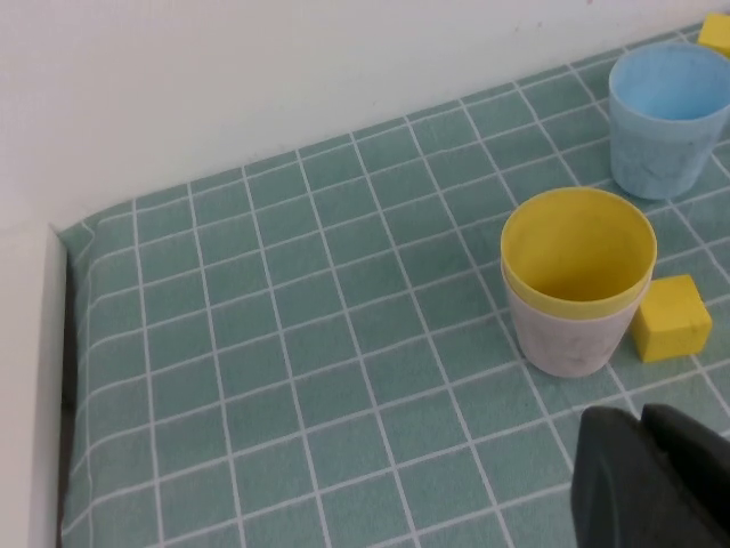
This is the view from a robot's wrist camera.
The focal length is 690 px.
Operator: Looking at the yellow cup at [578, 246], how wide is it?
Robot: Around 7.7 cm
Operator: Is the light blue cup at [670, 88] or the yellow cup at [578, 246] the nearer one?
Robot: The yellow cup
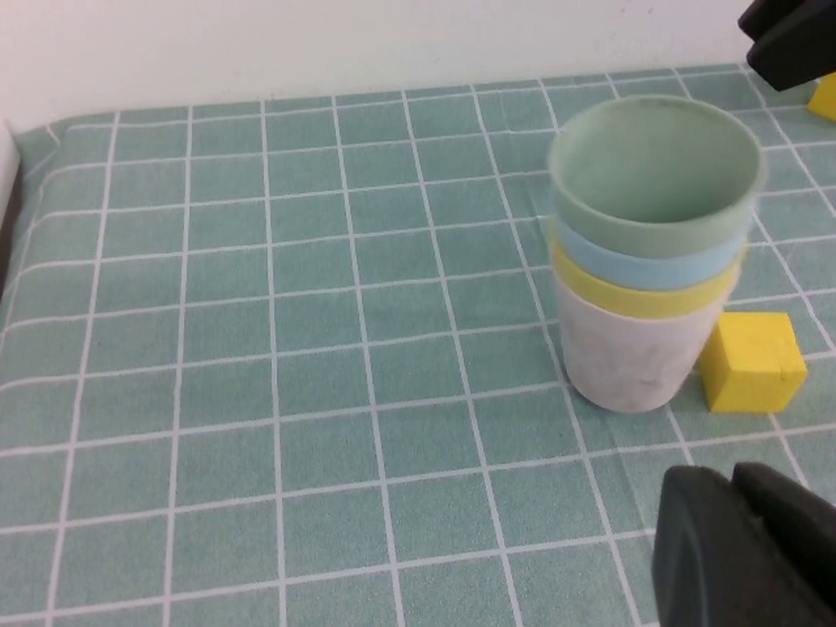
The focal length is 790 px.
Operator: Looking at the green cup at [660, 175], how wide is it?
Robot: Around 7.9 cm
